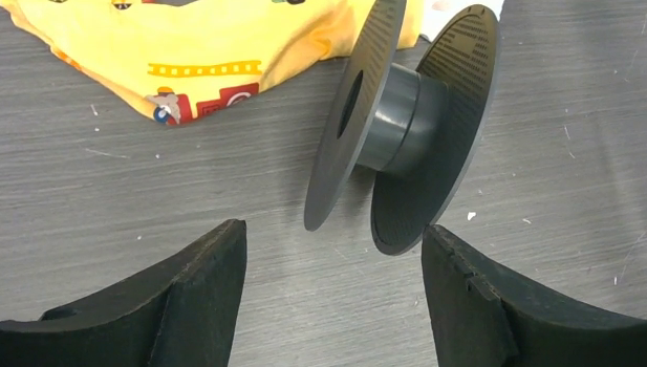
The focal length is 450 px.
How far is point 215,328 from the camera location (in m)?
0.114

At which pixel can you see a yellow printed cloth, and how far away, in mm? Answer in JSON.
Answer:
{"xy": [199, 37], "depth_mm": 408}

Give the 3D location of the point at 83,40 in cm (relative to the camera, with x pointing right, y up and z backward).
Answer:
(-19.8, 11.8, -37.8)

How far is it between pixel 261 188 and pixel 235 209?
0.031m

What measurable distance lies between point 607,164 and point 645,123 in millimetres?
77

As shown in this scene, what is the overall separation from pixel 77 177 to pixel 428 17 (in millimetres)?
370

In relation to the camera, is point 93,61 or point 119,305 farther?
point 93,61

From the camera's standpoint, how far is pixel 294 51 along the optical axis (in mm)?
423

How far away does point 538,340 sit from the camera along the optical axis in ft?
0.202

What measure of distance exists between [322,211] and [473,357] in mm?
214

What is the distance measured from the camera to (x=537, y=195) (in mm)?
477

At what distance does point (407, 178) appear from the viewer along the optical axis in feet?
1.094

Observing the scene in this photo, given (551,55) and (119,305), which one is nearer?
(119,305)

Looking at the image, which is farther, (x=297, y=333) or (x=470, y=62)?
(x=297, y=333)

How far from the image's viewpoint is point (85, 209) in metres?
0.394

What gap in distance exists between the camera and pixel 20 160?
389 mm

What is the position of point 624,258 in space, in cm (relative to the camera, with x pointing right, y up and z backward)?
(33.4, -8.3, -48.8)

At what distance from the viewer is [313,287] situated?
1.383ft
